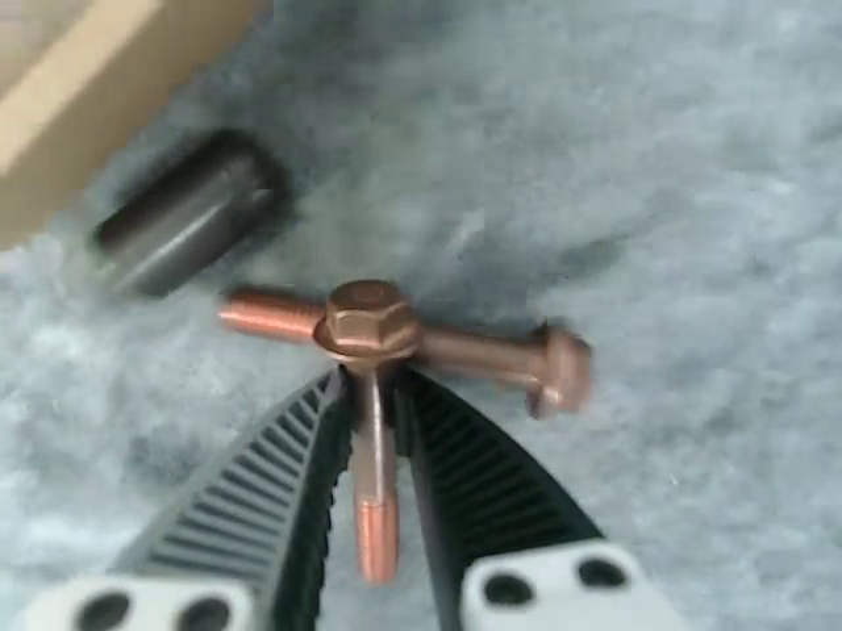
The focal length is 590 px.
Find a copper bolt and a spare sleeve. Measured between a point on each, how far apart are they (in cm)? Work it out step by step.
Copper bolt: pixel (374, 442), depth ~ 12.0 cm
Spare sleeve: pixel (184, 230), depth ~ 10.6 cm
Offset across the image ~ 5.2 cm
Depth offset = 12.0 - 10.6 = 1.4 cm
Distance = sqrt(offset across the image**2 + depth offset**2) = sqrt(5.2**2 + 1.4**2) = 5.4 cm
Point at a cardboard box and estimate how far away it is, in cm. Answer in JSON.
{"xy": [94, 93], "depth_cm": 7.8}
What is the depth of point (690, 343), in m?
0.13
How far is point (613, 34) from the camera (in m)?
0.11
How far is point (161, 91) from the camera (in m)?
0.10
